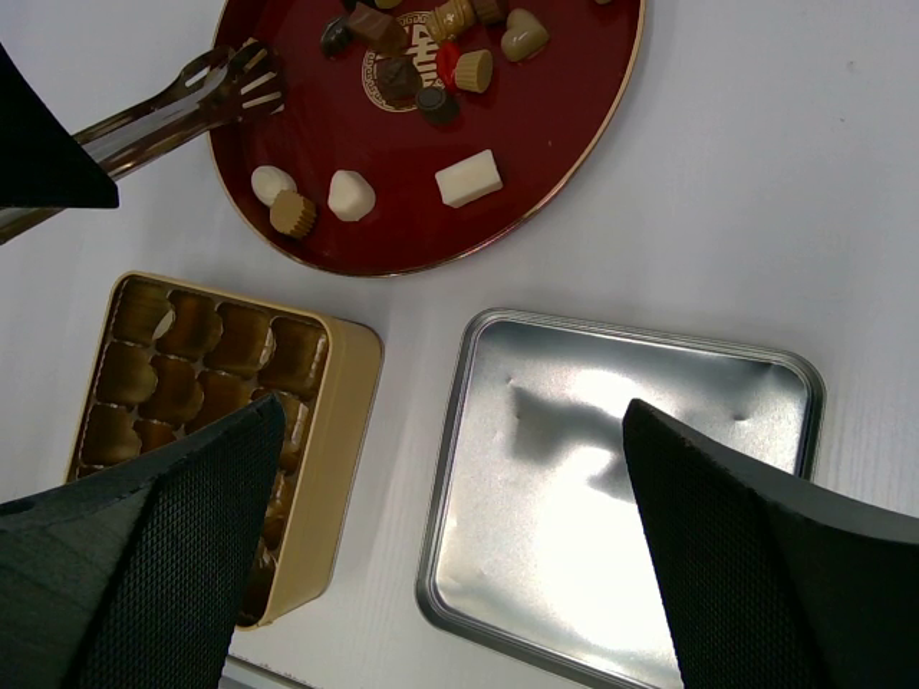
What distance is the white block at (474, 178) from the camera at, in mm?
Answer: I'd say 328 millimetres.
What is the remaining forward travel for the fingers to reach the plate at (543, 114), in mm?
Answer: About 237 millimetres, forward only.
Does the plate at (543, 114) appear on the right-hand side relative to the gripper? Answer yes or no.
Answer: Yes.
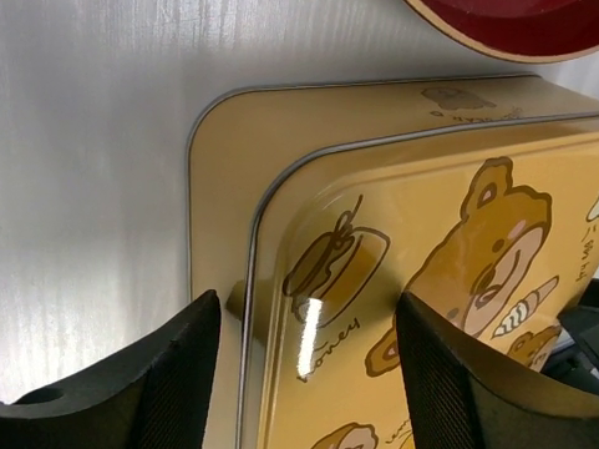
What distance is the plate at (524, 1) from the camera at, in mm?
Answer: I'd say 190 millimetres.
What is the remaining forward travel for the fingers to reach the gold box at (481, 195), in mm?
Answer: About 20 millimetres, forward only.
Does the gold box appear on the right-hand side relative to the gripper? Answer yes or no.
Answer: Yes.
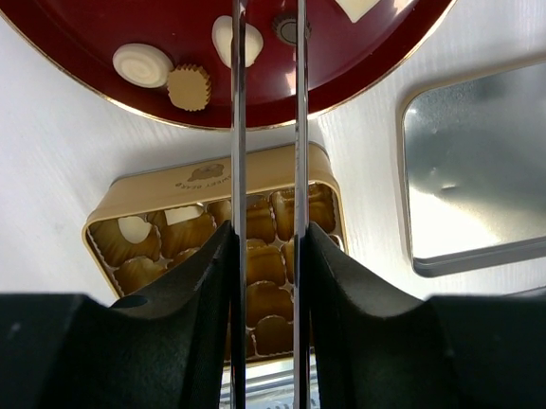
What distance is the plate at (81, 6) from the camera at, in mm?
Answer: I'd say 232 millimetres.
Does the plate at (81, 6) appear on the right-hand side relative to the gripper? Answer yes or no.
Answer: No.
